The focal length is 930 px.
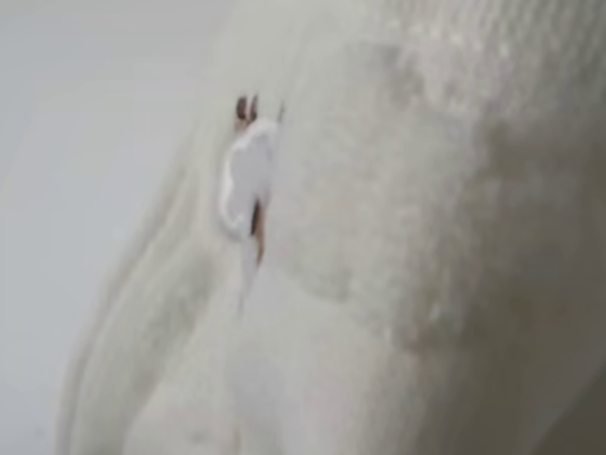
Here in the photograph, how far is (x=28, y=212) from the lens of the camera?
1.012ft

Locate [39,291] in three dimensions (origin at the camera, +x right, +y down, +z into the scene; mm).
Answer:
(-84, 20, 301)

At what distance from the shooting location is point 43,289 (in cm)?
30.0

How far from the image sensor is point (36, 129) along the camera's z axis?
311 millimetres

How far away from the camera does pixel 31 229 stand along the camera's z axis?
12.09 inches

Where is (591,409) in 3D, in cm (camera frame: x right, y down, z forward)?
(5.8, 3.7, 18.5)

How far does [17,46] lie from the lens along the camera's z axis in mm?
321

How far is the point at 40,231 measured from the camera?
304mm

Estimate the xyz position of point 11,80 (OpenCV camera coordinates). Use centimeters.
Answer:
(-9.7, -4.9, 32.1)

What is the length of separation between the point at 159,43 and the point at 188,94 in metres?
0.021

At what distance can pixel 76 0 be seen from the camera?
307 millimetres

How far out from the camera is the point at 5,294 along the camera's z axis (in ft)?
1.023

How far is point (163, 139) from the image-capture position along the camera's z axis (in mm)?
274
